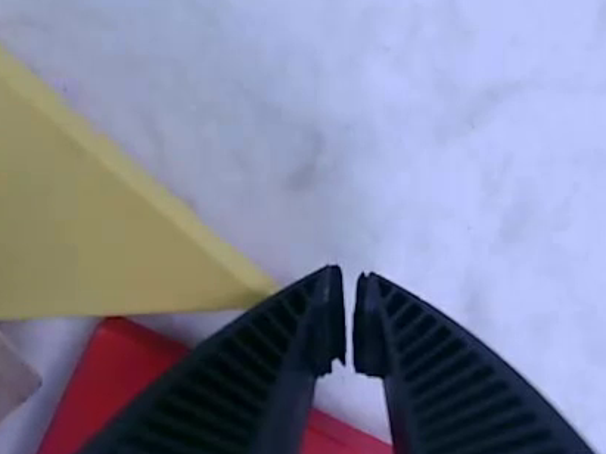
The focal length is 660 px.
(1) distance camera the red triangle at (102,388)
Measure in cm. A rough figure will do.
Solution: Approximately 14 cm
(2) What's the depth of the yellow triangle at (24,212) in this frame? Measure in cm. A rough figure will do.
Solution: Approximately 13 cm
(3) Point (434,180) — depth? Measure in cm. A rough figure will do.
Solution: Approximately 13 cm
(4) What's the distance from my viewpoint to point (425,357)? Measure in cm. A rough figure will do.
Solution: Approximately 10 cm
